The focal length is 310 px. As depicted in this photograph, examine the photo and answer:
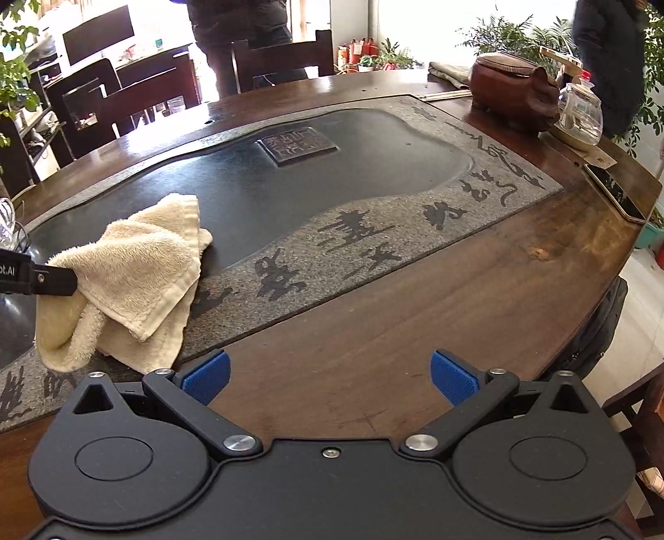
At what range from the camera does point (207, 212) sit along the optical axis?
33.1 cm

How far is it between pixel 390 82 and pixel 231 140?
0.452m

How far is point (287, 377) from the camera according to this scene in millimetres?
206

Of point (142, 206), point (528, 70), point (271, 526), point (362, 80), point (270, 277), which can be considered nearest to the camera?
point (271, 526)

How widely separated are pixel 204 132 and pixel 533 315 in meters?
0.556

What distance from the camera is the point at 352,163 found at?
38.9 cm

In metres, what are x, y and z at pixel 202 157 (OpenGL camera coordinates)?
(-0.198, 0.182, -0.423)

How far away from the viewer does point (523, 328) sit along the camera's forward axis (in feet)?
0.737

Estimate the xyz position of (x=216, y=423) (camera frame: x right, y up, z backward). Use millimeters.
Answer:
(-27, -34, -63)

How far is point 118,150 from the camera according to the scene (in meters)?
0.482

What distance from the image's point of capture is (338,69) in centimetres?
293.7

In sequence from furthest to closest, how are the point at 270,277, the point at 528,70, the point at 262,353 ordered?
the point at 528,70, the point at 270,277, the point at 262,353

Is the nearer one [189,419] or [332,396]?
[189,419]

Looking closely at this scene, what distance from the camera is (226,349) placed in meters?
0.219

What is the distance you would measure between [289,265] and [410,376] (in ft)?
0.455

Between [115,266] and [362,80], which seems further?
[362,80]

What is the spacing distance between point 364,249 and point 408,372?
0.399ft

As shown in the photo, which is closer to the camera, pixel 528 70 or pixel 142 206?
pixel 142 206

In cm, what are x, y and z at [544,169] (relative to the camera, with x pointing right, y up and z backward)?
(35.3, 17.6, -40.4)

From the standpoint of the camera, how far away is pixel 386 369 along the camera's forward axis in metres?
0.209

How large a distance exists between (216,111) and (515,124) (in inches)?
24.29

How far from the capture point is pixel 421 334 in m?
0.226

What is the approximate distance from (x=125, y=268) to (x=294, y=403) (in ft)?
0.487
